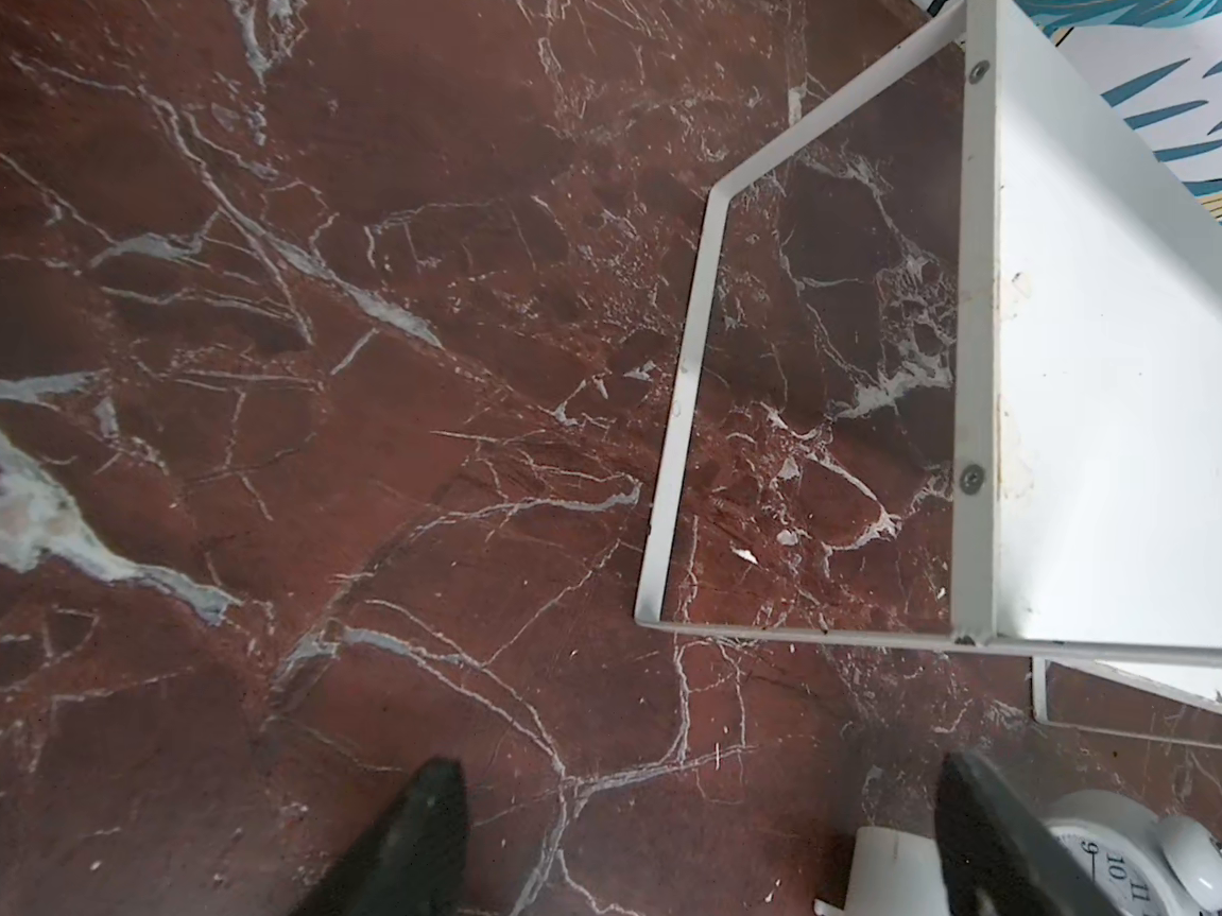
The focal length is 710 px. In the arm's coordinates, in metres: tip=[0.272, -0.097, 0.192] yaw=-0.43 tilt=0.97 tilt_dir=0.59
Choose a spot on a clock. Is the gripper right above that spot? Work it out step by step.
Clock: pixel (1158, 867)
Spot straight below the gripper: (359, 690)
Error right in the picture ≈ 0.331 m
Error up in the picture ≈ -0.080 m
Picture right, in the arm's axes = (cos(yaw), sin(yaw)) = (cos(-0.43), sin(-0.43)) = (0.909, -0.417)
Picture up, in the arm's axes = (-sin(yaw), cos(yaw)) = (0.417, 0.909)
Move = error right × picture right + error up × picture up = 0.331 × (0.909, -0.417) + (-0.080) × (0.417, 0.909) = (0.268, -0.211) m
New position = tip + move = (0.272, -0.097) + (0.268, -0.211) = (0.540, -0.308) m
Length of the move = √(0.268² + (-0.211)²) = 0.341 m
Lined up (within 0.02 m)? 0.341 ≥ 0.02, so no
